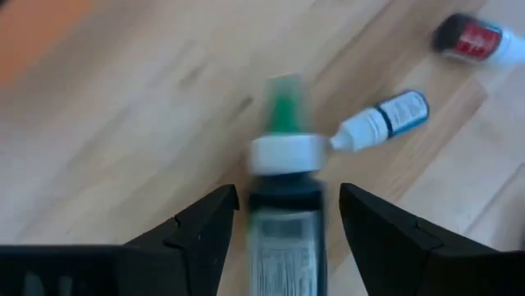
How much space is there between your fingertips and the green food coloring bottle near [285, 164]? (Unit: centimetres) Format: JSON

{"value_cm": 1.6}

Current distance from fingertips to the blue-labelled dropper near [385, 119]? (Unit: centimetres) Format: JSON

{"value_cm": 5.8}

